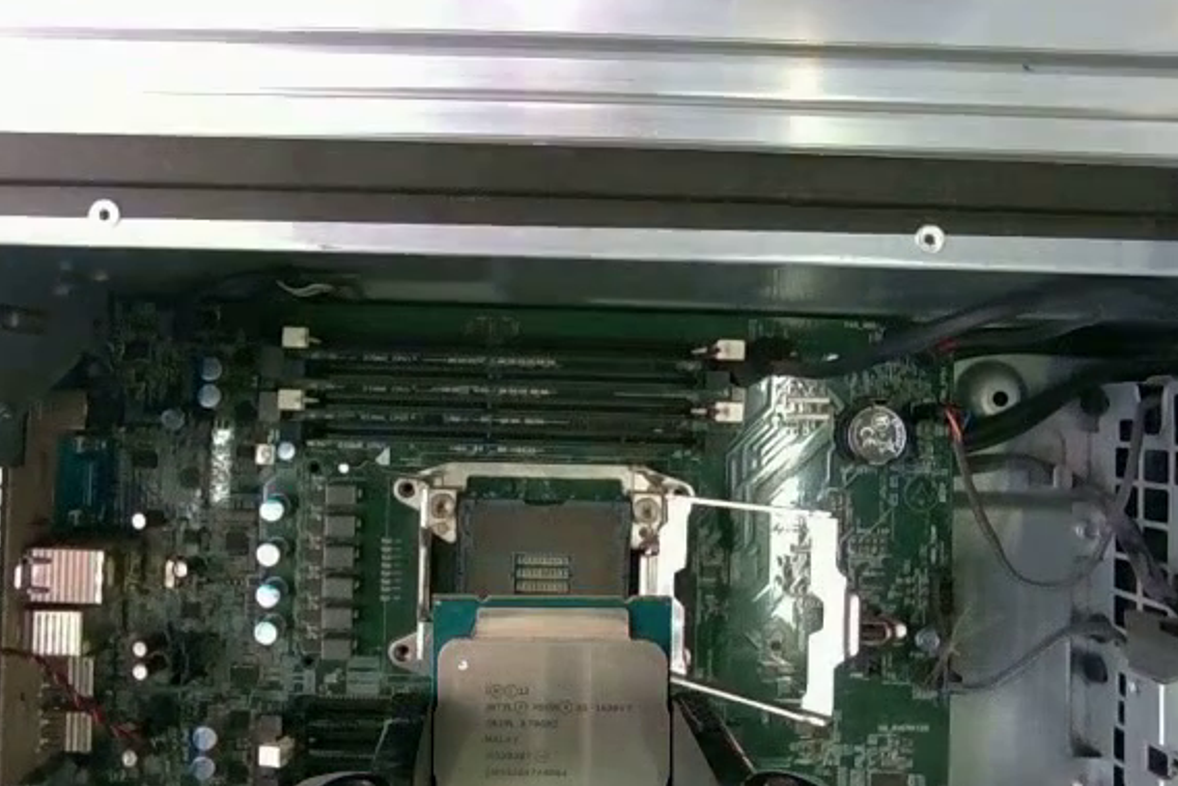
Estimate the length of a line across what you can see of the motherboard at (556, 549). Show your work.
Physical span: about 30.4 cm
Opposite edges: (30, 554), (948, 546)
Span in pixels = sqrt((948 - 30)^2 + (554 - 546)^2) = 918 px
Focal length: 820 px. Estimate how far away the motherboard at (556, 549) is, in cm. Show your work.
Distance = focal length * physical span / span in pixels = 820 * 30.4 / 918 = 27.2 cm
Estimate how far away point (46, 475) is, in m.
0.264
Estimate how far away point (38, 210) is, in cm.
13.6
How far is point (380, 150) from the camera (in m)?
0.136
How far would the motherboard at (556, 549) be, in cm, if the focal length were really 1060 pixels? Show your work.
Distance = focal length * physical span / span in pixels = 1060 * 30.4 / 918 = 35.1 cm
